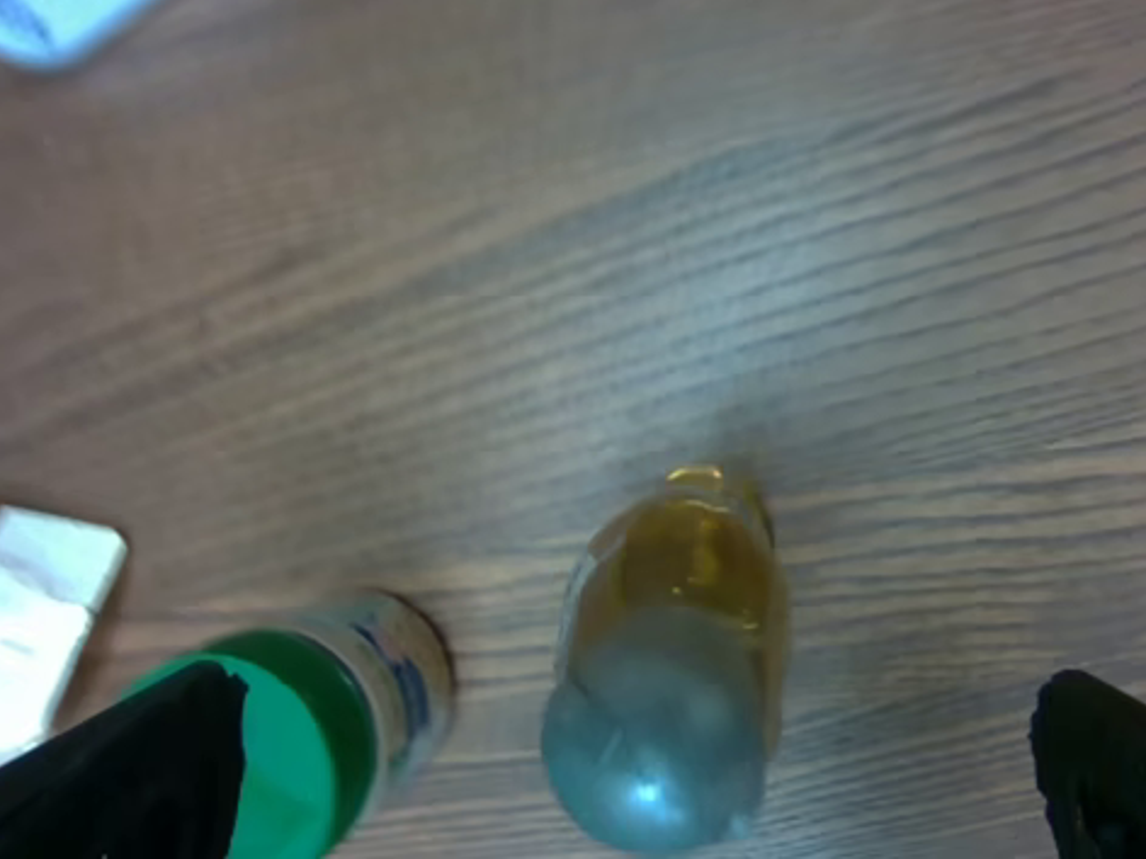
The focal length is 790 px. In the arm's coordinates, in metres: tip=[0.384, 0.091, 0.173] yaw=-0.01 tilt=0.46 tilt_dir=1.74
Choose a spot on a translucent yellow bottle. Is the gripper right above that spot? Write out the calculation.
Translucent yellow bottle: at (673, 649)
Spot straight below the gripper: (663, 684)
Error right in the image ≈ 0.001 m
Error up in the image ≈ 0.003 m
Image right, in the arm's axes = (cos(yaw), sin(yaw)) = (cos(-0.01), sin(-0.01)) = (1.000, -0.010)
Image up, in the arm's axes = (-sin(yaw), cos(yaw)) = (0.010, 1.000)
Move = error right × image right + error up × image up = 0.001 × (1.000, -0.010) + 0.003 × (0.010, 1.000) = (0.001, 0.003) m
Target = tip + move = (0.384, 0.091) + (0.001, 0.003) = (0.385, 0.094) m
Distance to move = √(0.001² + 0.003²) = 0.003 m
Lined up (within 0.02 m)? 0.003 < 0.02, so yes
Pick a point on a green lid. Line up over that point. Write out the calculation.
Green lid: at (311, 763)
Spot straight below the gripper: (663, 684)
Error right in the image ≈ -0.094 m
Error up in the image ≈ -0.048 m
Image right, in the arm's axes = (cos(yaw), sin(yaw)) = (cos(-0.01), sin(-0.01)) = (1.000, -0.010)
Image up, in the arm's axes = (-sin(yaw), cos(yaw)) = (0.010, 1.000)
Move = error right × image right + error up × image up = -0.094 × (1.000, -0.010) + (-0.048) × (0.010, 1.000) = (-0.094, -0.047) m
Target = tip + move = (0.384, 0.091) + (-0.094, -0.047) = (0.290, 0.044) m
Distance to move = √((-0.094)² + (-0.047)²) = 0.105 m
Lined up to begin with (within 0.02 m)? 0.105 ≥ 0.02, so no
